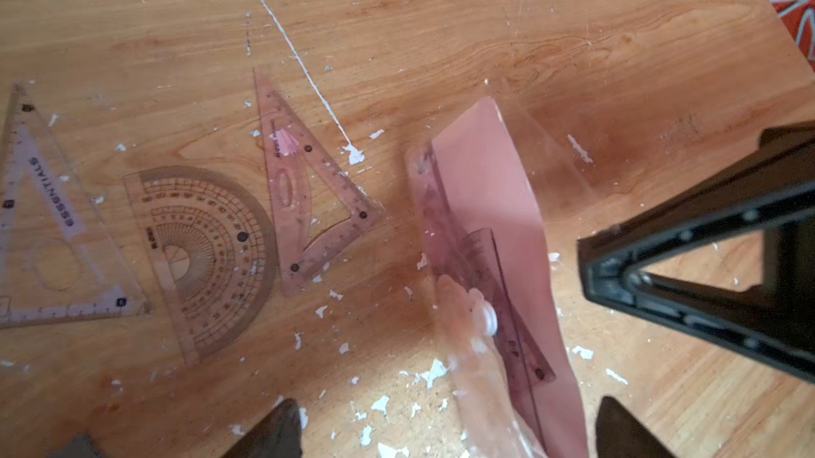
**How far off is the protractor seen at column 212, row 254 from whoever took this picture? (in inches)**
7 inches

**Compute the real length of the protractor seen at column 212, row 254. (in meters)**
0.09 meters

